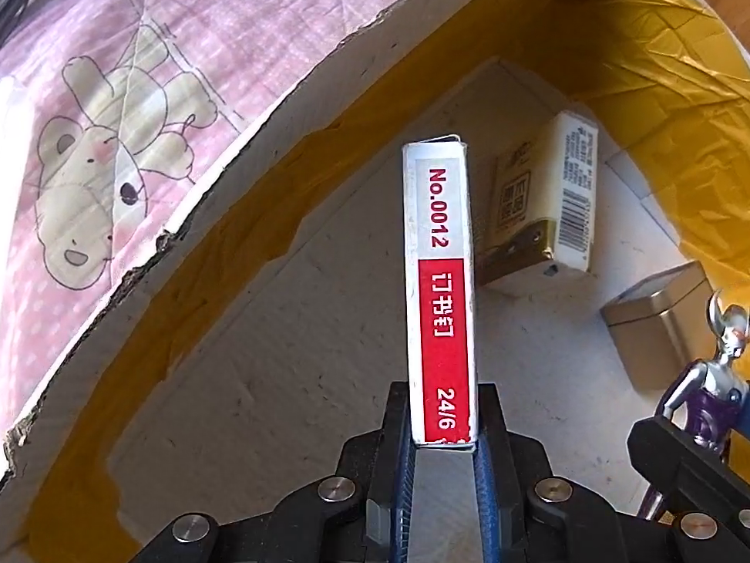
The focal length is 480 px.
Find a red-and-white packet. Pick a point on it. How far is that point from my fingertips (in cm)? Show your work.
Where the fingertips would meet: at (437, 398), depth ~ 13.1 cm
Red-and-white packet: at (434, 186), depth ~ 10.3 cm
Forward = object depth - fingertip depth = 10.3 - 13.1 = -2.8 cm
Right of the fingertips ~ -0.1 cm
Down from the fingertips ~ -5.4 cm
Distance = sqrt(forward**2 + right**2 + down**2) = sqrt((-2.8)**2 + (-0.1)**2 + (-5.4)**2) = 6.1 cm
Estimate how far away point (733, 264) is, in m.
0.26
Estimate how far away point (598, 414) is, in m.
0.23
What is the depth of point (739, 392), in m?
0.13
